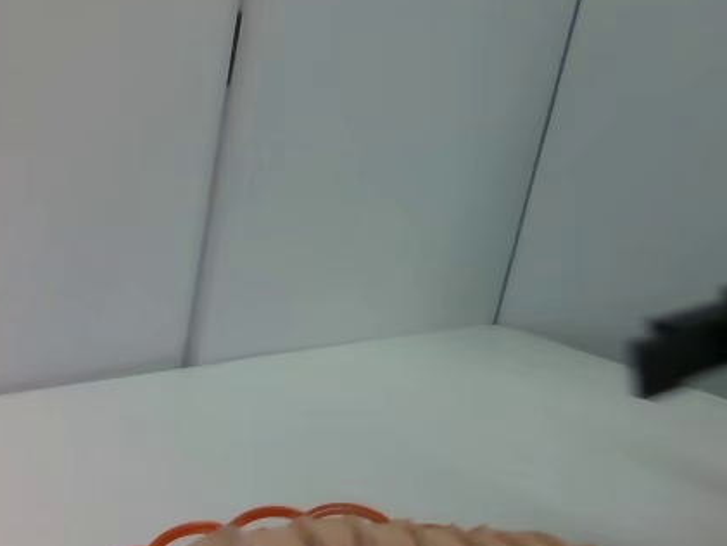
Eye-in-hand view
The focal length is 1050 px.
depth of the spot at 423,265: 78.9 centimetres
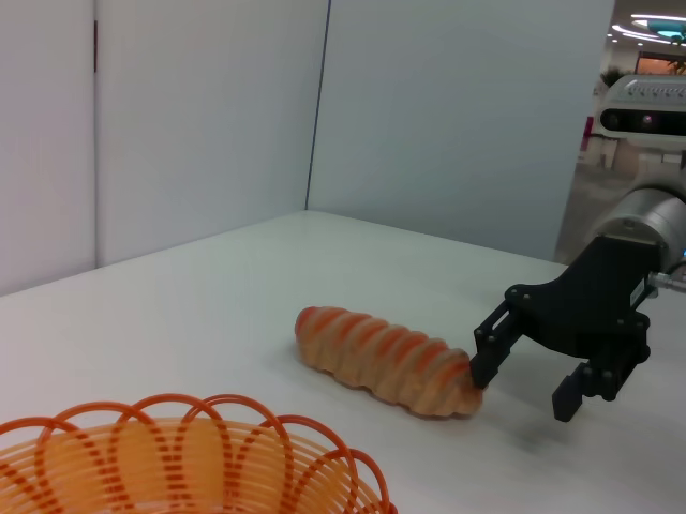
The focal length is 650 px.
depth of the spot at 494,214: 80.3 centimetres
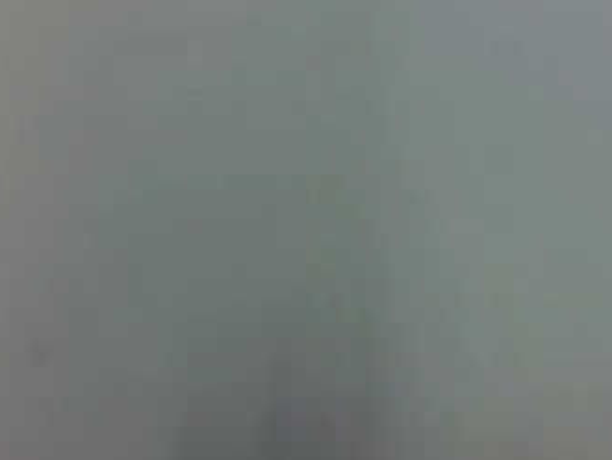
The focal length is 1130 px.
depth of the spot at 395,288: 25.9 centimetres
